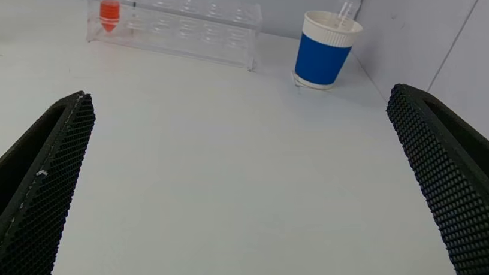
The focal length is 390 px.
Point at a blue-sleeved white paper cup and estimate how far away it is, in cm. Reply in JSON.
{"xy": [326, 40], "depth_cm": 49.7}
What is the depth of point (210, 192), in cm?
33.2
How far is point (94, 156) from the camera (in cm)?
34.5
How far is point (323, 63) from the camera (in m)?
0.516
